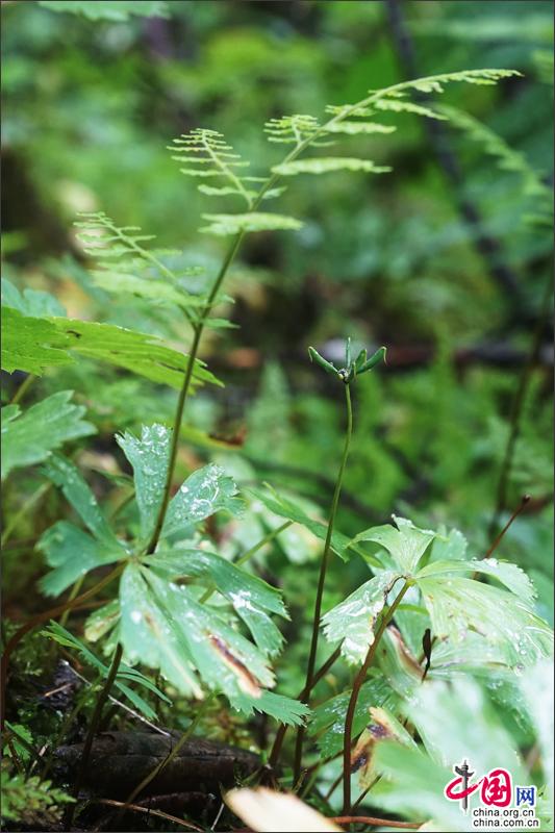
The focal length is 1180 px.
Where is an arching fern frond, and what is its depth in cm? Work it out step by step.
Location: (360, 123)
Opposite edges: (273, 169), (514, 71)
Apparent size = √((514 − 273)² + (169 − 71)²) = 260 px
Physical size ≈ 8.2 cm
Distance from the camera = focal length × physical size / apparent size = 1180 × 8.2 / 260 = 37.2 cm
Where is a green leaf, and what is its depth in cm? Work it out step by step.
Location: (130, 352)
Opposite edges: (51, 321), (220, 383)
Apparent size = √((220 − 51)² + (383 − 321)²) = 180 px
Physical size ≈ 6.5 cm
Distance from the camera = focal length × physical size / apparent size = 1180 × 6.5 / 180 = 42.6 cm
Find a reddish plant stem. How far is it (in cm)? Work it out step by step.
Location: (355, 699)
Opposite edges: (345, 813), (405, 580)
Apparent size = √((405 − 345)² + (813 − 580)²) = 241 px
Physical size ≈ 7.8 cm
Distance from the camera = focal length × physical size / apparent size = 1180 × 7.8 / 241 = 38.2 cm
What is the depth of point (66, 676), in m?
0.469
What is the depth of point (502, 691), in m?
0.423
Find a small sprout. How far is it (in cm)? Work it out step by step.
Location: (349, 363)
Opposite edges: (310, 360), (384, 360)
Apparent size = 384 − 310 = 74 px
Physical size ≈ 2.4 cm
Distance from the camera = focal length × physical size / apparent size = 1180 × 2.4 / 74 = 38.3 cm
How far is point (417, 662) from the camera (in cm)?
42.9
